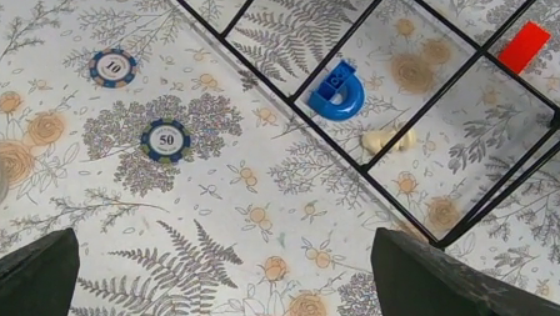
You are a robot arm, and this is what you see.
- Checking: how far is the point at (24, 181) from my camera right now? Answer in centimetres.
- 39.3 cm.
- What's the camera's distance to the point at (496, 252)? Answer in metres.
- 0.454 m.
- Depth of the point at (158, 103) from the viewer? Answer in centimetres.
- 44.9 cm.
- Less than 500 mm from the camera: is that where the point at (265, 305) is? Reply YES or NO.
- YES.
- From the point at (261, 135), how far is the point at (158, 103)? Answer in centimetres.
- 9.2 cm.
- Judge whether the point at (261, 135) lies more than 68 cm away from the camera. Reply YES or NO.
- NO.
